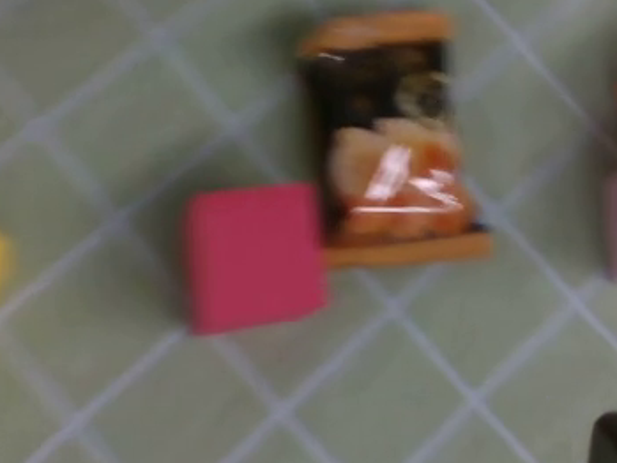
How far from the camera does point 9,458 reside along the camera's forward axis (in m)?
0.316

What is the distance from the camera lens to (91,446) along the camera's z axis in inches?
12.68

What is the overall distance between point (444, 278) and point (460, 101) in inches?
2.79

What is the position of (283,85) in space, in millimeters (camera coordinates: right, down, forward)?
(-8, -50, 365)

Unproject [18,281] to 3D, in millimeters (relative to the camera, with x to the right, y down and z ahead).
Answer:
(-90, 16, 329)

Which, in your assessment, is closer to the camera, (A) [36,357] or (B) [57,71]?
(A) [36,357]

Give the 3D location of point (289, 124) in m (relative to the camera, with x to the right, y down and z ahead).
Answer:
(-0.007, -0.036, 0.361)

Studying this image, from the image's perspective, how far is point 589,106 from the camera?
1.316 feet

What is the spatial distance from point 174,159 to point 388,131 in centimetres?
7.1

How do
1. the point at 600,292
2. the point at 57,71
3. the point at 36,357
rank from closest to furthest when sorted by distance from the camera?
1. the point at 36,357
2. the point at 57,71
3. the point at 600,292

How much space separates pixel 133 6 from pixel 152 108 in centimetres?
3.7

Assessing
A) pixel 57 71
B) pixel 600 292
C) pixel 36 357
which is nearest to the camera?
pixel 36 357

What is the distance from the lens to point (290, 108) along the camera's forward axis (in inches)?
14.29

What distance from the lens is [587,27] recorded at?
412mm

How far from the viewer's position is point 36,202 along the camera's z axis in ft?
1.105

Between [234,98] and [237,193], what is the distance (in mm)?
59

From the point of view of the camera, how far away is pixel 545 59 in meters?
0.407

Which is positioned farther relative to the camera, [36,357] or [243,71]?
[243,71]

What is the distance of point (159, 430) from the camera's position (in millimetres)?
328

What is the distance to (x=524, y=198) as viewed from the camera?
15.39 inches

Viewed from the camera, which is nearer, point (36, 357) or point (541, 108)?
point (36, 357)

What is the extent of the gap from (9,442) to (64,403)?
0.064 feet

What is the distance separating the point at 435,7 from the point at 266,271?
0.141 metres
